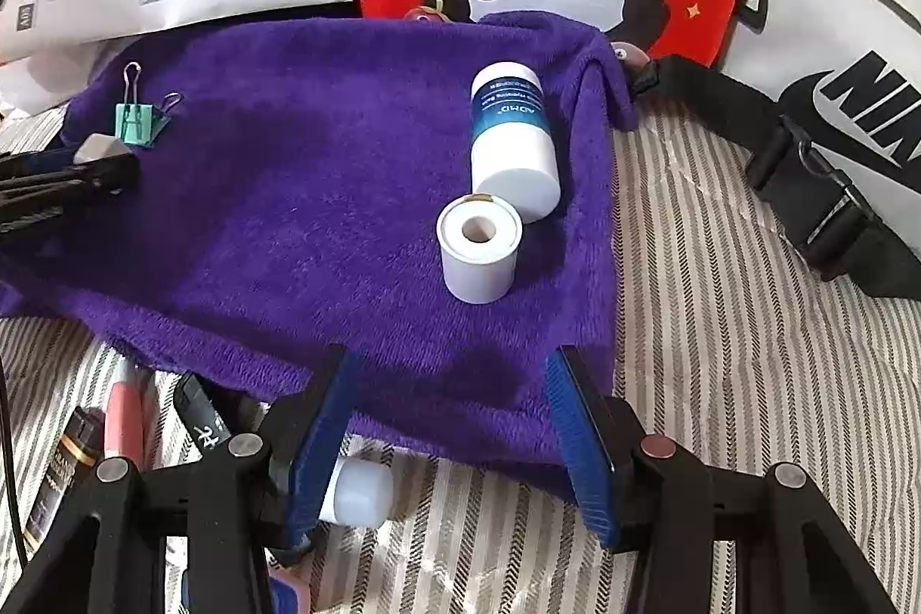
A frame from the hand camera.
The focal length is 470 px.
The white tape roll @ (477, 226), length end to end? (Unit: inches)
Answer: Roughly 1.6 in.
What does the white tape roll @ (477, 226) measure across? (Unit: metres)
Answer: Probably around 0.027 m.
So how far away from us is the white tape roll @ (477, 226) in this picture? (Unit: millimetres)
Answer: Around 168 mm.
